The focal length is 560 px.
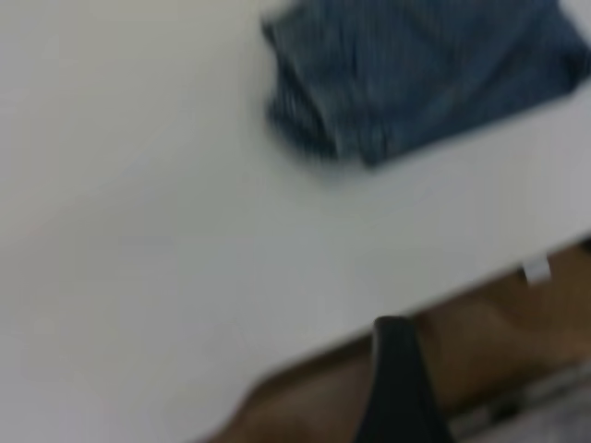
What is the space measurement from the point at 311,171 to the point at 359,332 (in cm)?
13.5

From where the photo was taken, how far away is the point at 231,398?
38.9 cm

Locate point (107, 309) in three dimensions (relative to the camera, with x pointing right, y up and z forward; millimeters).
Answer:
(-141, -60, 415)

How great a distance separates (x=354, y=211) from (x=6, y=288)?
10.46 inches

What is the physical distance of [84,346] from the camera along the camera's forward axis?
0.41 meters

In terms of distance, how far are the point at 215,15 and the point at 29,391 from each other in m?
0.35

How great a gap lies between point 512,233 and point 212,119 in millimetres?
256

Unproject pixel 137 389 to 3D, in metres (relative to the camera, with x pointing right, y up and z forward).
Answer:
(-0.113, -0.112, 0.392)

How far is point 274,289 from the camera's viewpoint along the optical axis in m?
0.42

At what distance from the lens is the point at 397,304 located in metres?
0.41

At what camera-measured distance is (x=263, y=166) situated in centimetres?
45.7

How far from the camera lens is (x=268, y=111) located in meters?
0.47

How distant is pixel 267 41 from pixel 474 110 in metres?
0.19

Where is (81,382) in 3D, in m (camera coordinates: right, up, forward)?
(-0.152, -0.107, 0.395)

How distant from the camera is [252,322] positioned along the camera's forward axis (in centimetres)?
40.9

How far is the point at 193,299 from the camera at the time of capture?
416 millimetres

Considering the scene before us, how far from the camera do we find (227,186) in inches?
17.78
